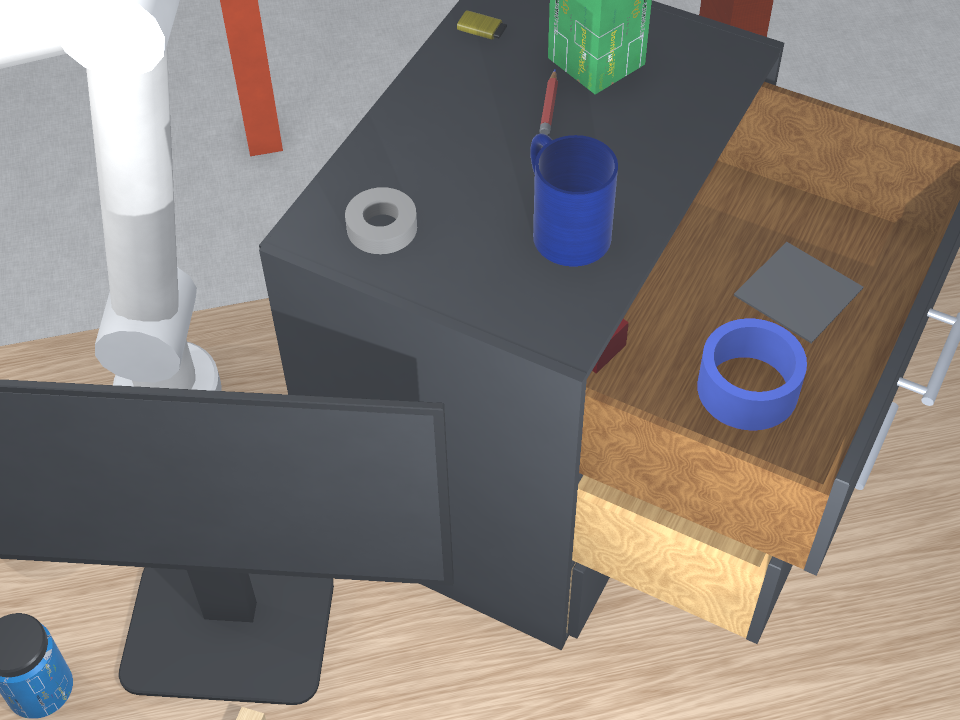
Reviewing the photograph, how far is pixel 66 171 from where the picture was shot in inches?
128.46

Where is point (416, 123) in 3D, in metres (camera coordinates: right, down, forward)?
(-0.061, -0.226, 1.380)

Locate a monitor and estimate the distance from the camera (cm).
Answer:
(225, 518), 140.9 cm

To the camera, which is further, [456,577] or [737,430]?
[456,577]

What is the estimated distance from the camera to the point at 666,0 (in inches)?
141.53

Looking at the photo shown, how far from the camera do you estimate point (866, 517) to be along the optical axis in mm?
1693

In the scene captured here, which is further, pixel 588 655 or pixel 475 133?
pixel 588 655

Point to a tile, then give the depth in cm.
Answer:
[798,292], 145.5 cm

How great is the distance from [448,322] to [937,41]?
8.632 feet

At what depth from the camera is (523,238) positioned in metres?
1.291

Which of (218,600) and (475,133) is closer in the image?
(475,133)

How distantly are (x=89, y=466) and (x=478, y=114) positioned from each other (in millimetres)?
495

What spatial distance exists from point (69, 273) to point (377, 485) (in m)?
1.931

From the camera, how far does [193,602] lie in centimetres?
162.6

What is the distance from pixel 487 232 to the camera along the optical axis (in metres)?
1.296

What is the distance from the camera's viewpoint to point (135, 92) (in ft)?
4.441

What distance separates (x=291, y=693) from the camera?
155.9 cm

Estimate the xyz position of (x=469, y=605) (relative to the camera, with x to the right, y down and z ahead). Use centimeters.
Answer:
(-1.2, 27.6, 162.6)

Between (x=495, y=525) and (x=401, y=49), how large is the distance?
2.249 meters
